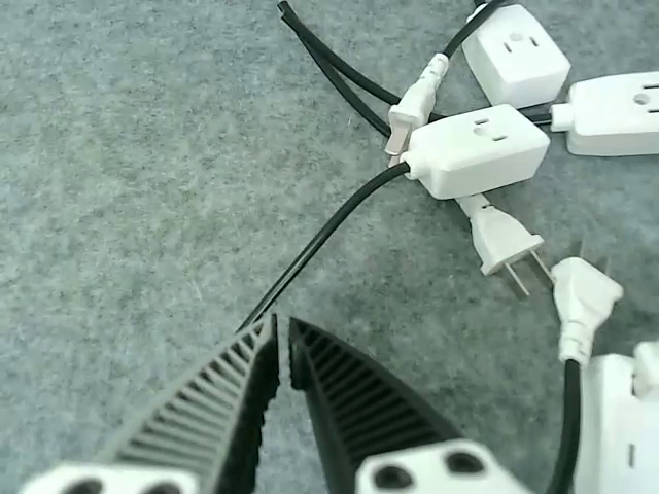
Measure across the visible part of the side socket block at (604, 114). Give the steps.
True size ≈ 3.3 cm
Edges: (604, 76), (604, 155)
Size in the image = 155 - 76 = 79 px
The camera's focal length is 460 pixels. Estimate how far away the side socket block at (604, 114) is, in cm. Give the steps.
Distance = focal length × true size / size in the image = 460 × 3.3 / 79 = 19.2 cm
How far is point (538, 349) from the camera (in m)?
0.176
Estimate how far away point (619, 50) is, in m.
0.227
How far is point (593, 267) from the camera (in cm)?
17.4
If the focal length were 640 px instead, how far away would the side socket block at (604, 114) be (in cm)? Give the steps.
Distance = focal length × true size / size in the image = 640 × 3.3 / 79 = 26.7 cm
